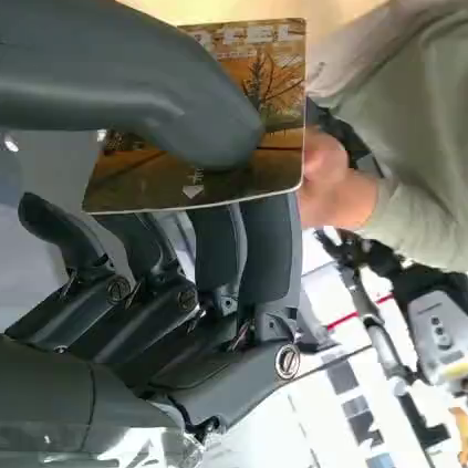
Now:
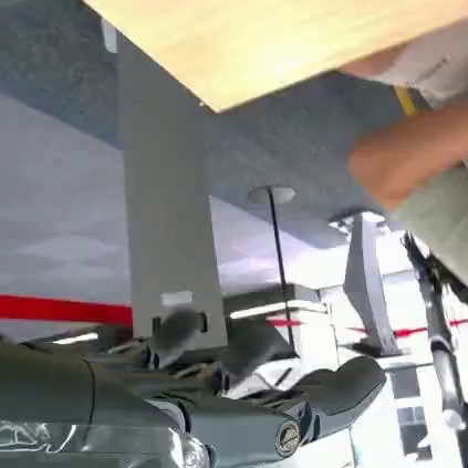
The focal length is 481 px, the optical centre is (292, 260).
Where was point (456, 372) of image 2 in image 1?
[390, 342]
